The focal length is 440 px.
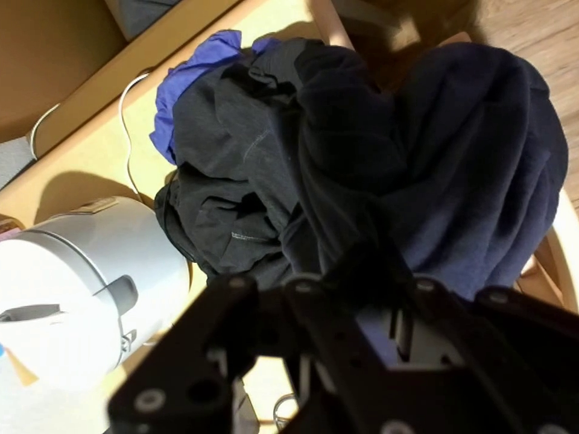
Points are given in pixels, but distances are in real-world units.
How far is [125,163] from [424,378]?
0.80m

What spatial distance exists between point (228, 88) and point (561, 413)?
50.2cm

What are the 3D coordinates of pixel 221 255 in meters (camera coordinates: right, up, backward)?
(-0.096, -0.055, -0.624)

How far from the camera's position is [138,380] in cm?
9.0

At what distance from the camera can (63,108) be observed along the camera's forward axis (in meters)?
0.93

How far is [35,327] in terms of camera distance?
2.068ft

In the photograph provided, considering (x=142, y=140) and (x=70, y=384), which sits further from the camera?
(x=142, y=140)

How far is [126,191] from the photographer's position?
0.83 meters

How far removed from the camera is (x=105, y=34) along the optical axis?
1070 mm

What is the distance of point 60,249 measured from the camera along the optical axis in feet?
2.04

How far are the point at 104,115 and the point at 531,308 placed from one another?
814mm

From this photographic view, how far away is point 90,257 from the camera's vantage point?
63.9 cm

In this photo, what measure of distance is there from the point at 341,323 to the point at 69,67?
1.06 m

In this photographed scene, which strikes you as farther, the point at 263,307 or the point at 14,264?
the point at 14,264

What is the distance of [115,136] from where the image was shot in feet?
2.62

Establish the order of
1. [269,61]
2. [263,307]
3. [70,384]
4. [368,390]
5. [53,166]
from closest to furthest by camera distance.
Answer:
[368,390] < [263,307] < [269,61] < [70,384] < [53,166]

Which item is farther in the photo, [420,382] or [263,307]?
[263,307]

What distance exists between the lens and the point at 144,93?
2.441ft

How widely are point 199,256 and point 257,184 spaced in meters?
0.22

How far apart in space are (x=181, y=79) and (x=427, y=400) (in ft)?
2.12

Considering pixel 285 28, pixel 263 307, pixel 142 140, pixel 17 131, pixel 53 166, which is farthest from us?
pixel 17 131

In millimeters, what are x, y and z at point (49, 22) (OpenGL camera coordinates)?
(-526, 426, -964)

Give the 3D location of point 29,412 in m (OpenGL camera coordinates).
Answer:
(-0.561, -0.422, -0.948)
